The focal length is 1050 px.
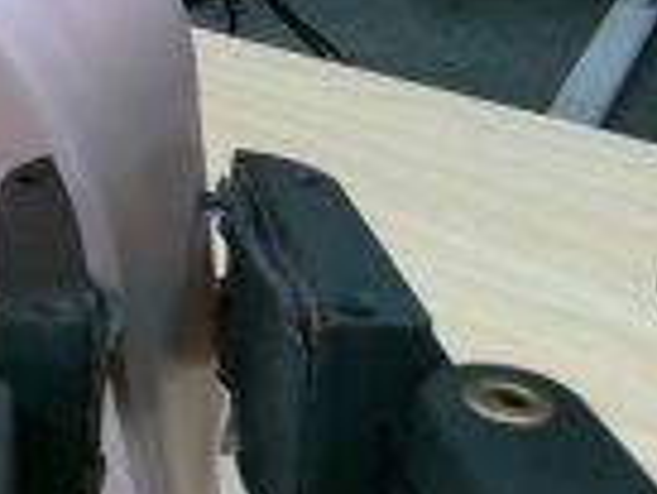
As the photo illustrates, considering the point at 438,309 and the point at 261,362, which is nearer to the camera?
the point at 261,362

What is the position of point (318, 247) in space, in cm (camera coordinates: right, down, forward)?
(-0.1, 0.0, 8.9)

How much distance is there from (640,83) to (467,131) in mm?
1251

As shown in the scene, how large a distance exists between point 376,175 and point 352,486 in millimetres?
415

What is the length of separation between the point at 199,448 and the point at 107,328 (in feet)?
0.11

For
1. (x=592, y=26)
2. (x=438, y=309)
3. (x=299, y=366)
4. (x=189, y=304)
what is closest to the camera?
(x=299, y=366)

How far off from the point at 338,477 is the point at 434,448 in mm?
12

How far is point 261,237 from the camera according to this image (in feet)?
0.31

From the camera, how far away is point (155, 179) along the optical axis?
9.0 cm

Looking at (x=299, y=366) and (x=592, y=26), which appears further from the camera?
(x=592, y=26)

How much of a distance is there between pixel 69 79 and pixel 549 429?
4.2cm

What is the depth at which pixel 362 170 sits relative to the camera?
49.4cm

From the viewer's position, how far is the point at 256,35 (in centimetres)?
179.4

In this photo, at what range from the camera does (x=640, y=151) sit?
51.3 centimetres

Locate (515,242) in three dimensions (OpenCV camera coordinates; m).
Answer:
(0.074, -0.003, 0.464)

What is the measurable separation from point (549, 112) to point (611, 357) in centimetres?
124.9

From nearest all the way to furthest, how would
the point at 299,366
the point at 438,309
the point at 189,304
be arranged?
the point at 299,366, the point at 189,304, the point at 438,309

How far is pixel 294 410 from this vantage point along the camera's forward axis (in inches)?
3.18

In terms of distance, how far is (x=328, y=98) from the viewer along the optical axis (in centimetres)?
53.6

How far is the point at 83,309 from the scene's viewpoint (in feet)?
0.25

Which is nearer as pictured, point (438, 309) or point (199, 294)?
point (199, 294)

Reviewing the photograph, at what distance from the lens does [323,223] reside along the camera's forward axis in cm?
9.3

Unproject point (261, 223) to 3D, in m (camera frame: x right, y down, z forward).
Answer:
(-0.006, -0.002, 0.096)
